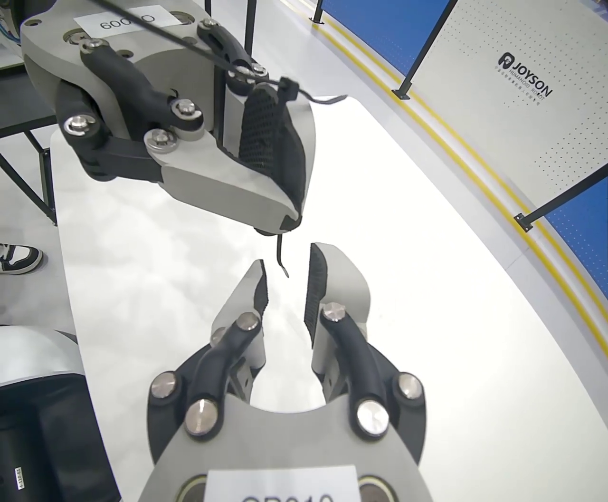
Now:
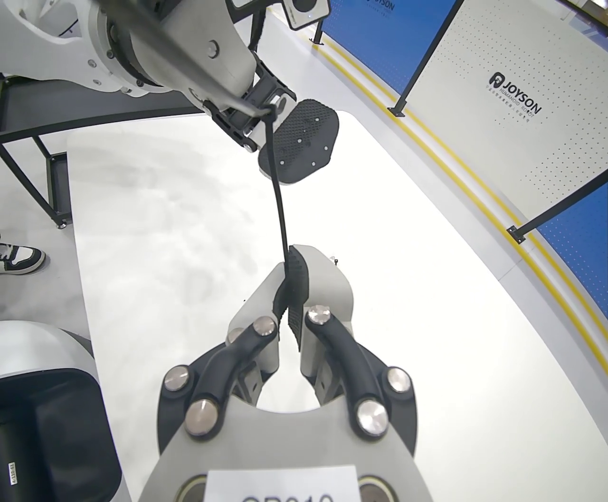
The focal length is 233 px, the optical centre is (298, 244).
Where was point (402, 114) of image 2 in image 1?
[406, 96]
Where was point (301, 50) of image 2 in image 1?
[301, 30]
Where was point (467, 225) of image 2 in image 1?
[473, 213]
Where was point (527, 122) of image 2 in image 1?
[537, 105]
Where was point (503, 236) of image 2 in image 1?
[510, 224]
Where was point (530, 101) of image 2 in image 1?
[540, 83]
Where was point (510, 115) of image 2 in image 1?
[519, 97]
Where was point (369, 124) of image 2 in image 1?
[373, 108]
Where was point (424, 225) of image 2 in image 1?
[434, 221]
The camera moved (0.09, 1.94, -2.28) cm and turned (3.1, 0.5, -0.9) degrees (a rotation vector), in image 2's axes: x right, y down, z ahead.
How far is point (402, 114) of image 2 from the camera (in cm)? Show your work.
Same point in image 1: (406, 96)
Lens distortion: too large to triangulate
Depth ≈ 160.9 cm
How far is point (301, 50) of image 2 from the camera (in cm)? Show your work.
Same point in image 1: (301, 30)
Lens distortion: too large to triangulate
Depth ≈ 185.7 cm
